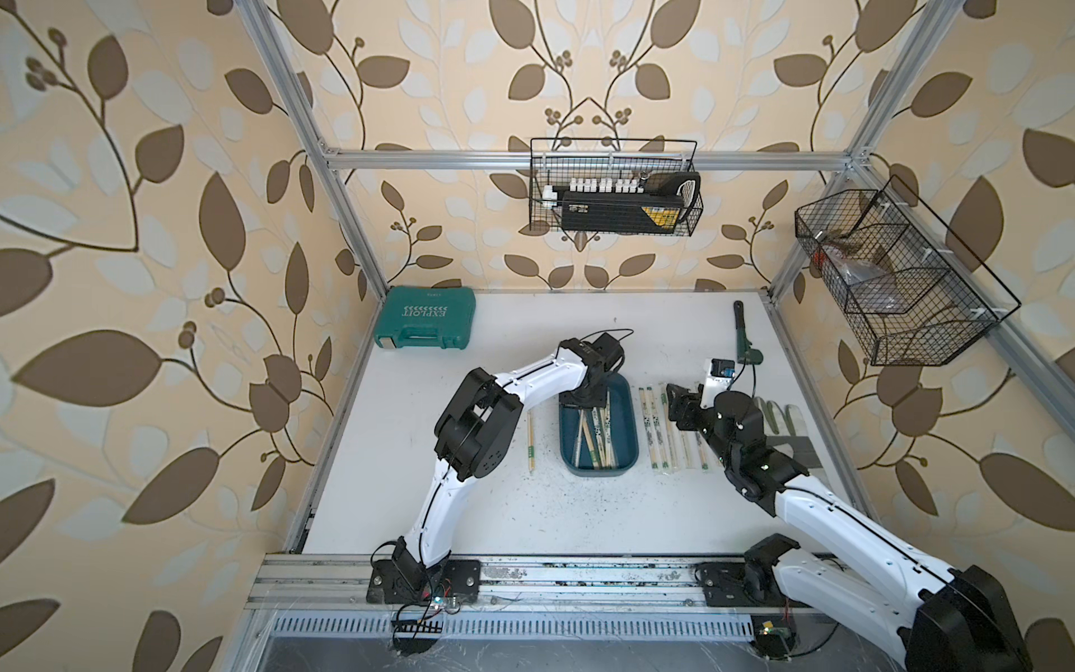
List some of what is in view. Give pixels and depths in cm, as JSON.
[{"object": "plastic bag in basket", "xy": [853, 269], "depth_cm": 74.6}, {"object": "green plastic tool case", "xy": [441, 317], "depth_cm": 111.0}, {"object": "black power supply box", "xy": [583, 212], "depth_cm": 85.1}]
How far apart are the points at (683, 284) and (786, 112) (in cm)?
50.3
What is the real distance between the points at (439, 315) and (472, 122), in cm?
48.3
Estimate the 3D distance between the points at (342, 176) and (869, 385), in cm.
129.9
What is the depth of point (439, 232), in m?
1.106
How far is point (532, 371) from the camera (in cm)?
62.7
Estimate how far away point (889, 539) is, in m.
0.476
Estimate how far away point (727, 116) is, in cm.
87.2
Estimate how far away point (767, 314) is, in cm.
118.6
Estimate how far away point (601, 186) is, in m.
0.839
